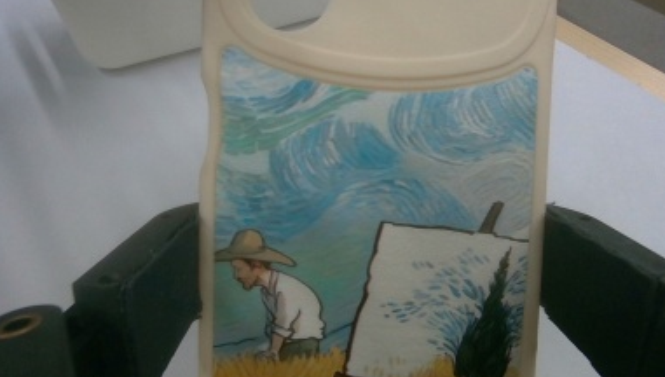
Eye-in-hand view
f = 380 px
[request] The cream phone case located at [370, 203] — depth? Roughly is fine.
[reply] 3 inches
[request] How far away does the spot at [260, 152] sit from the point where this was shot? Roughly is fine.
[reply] 3 inches
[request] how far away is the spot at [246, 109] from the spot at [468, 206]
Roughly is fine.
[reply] 2 inches
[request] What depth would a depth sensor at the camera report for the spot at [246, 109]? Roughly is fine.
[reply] 3 inches
